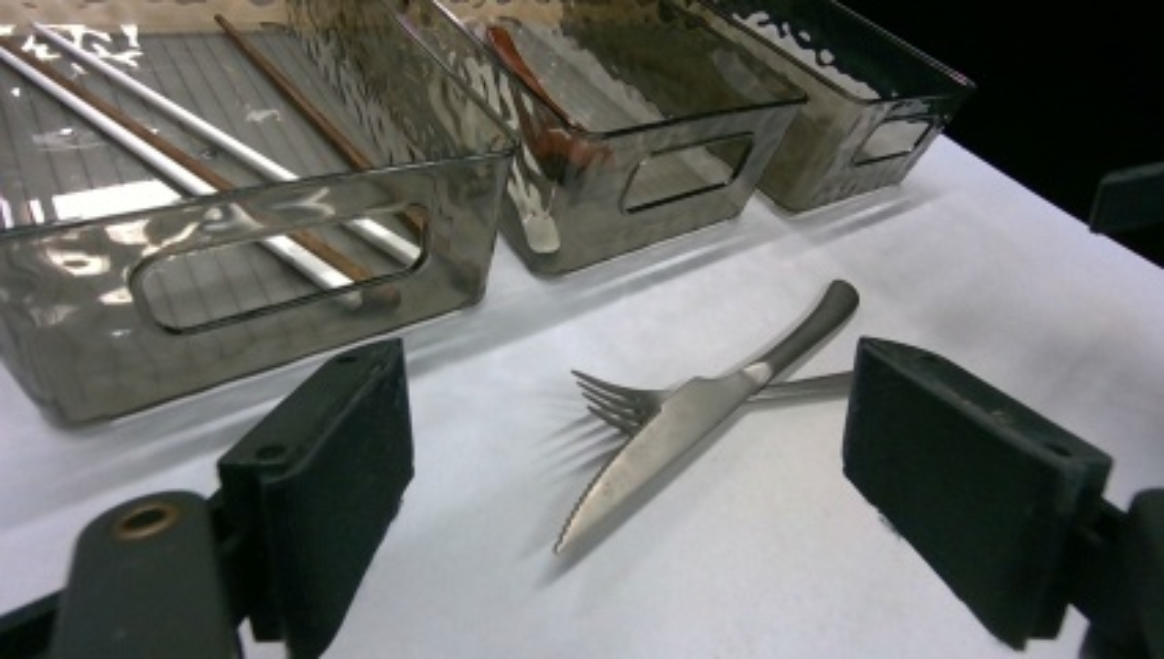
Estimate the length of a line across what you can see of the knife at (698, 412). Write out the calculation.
Real span ≈ 2.0 cm
Opposite edges: (679, 388), (711, 429)
Span in the image = √((711 - 679)² + (429 - 388)²) = 52 px
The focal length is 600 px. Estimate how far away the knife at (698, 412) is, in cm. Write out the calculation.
Depth = focal length × real span / span in the image = 600 × 2.0 / 52 = 23.1 cm
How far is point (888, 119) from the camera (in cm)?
34.1
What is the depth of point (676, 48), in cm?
36.0
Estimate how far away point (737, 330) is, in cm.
28.6
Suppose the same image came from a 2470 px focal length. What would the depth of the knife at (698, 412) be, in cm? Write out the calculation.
Depth = focal length × real span / span in the image = 2470 × 2.0 / 52 = 95.0 cm
